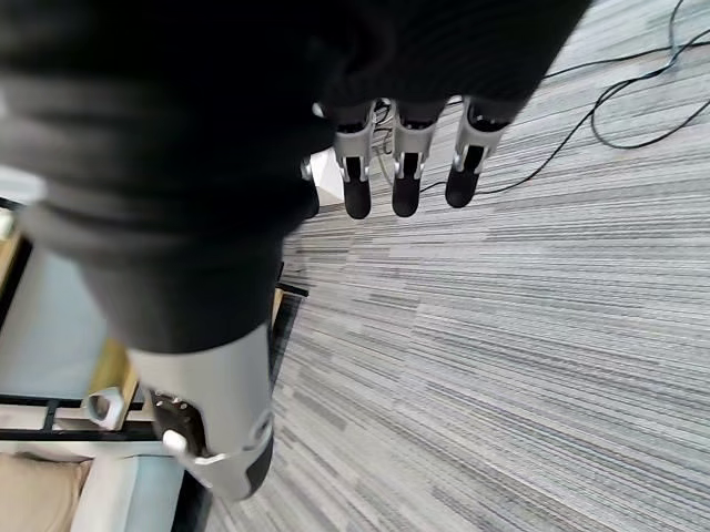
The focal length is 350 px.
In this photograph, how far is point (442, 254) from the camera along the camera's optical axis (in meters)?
0.85

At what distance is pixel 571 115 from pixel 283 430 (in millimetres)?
1116

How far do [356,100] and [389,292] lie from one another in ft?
2.89

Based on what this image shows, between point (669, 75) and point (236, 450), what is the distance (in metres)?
0.87

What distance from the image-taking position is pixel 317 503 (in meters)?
0.92

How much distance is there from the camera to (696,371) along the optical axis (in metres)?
0.46

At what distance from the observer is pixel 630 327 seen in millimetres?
532

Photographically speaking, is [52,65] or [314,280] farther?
[314,280]

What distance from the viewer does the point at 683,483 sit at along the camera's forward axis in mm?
436

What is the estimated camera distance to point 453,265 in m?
0.81

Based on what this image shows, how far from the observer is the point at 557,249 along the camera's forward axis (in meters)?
0.65

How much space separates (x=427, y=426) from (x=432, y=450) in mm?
47

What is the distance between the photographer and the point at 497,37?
0.06 m

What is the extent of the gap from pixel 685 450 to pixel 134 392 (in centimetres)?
118.0

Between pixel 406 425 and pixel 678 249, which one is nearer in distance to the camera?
pixel 678 249

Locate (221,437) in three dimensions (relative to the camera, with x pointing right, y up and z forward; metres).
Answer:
(-0.026, -0.034, 0.078)

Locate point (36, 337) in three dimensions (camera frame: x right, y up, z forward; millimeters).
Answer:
(-901, -163, 1038)

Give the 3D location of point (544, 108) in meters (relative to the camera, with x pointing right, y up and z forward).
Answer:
(0.444, 0.378, 0.752)

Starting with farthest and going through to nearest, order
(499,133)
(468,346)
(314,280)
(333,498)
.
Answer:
(314,280) → (333,498) → (468,346) → (499,133)

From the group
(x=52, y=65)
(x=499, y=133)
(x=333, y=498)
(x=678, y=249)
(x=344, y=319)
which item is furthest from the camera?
(x=344, y=319)

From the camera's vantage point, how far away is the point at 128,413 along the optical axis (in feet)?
3.38

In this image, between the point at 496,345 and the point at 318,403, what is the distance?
55.6cm
